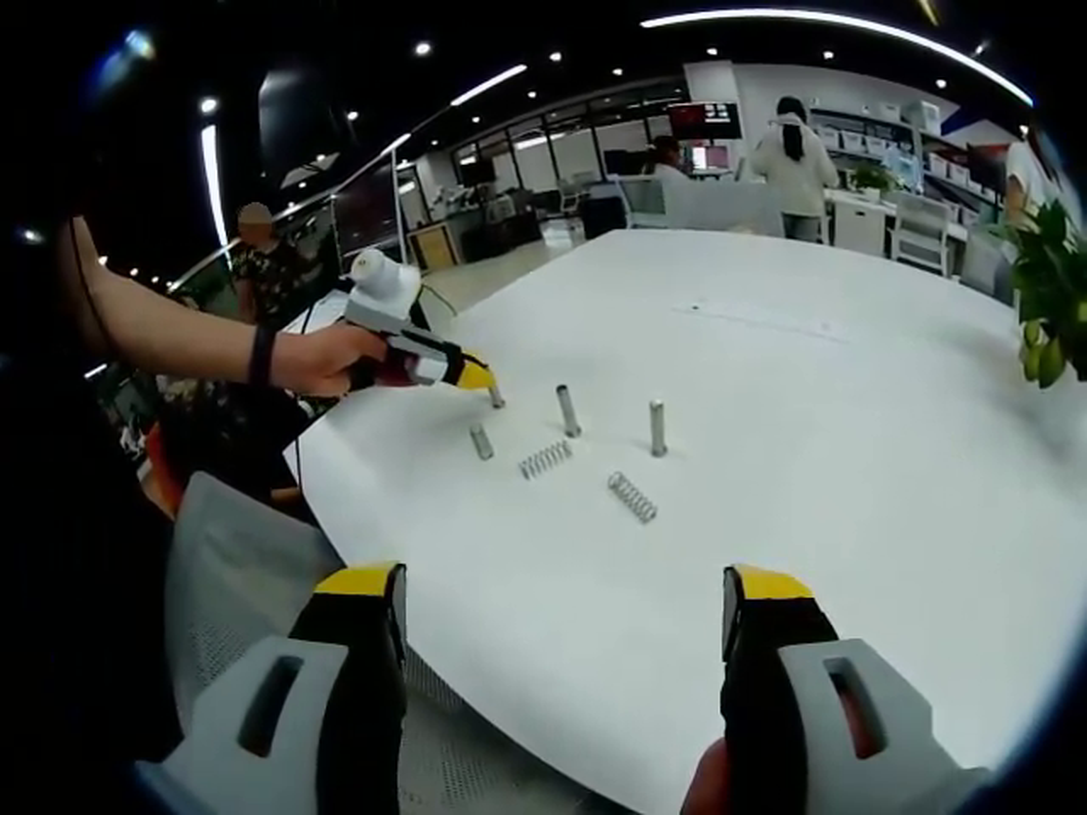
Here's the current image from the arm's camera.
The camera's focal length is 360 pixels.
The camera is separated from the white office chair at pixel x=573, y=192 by four hundred eighty centimetres.
